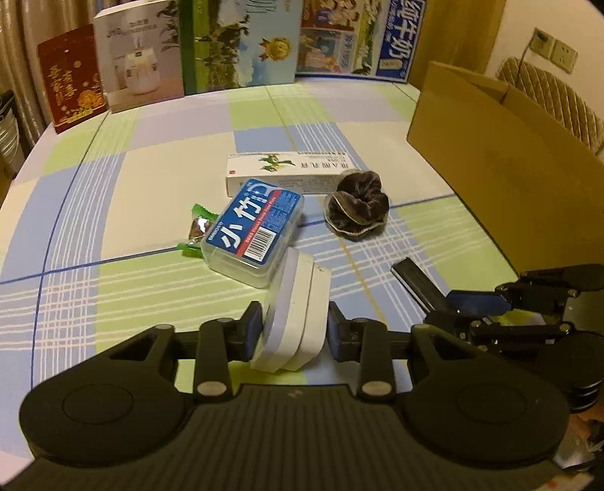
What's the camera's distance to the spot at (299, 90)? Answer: About 0.451 metres.
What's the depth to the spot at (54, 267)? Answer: About 0.195 metres.
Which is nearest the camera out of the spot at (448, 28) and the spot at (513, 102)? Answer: The spot at (513, 102) is nearer the lens.
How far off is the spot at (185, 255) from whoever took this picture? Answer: That's 0.222 metres.
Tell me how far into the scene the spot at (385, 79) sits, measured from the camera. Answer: About 0.538 metres from the camera.
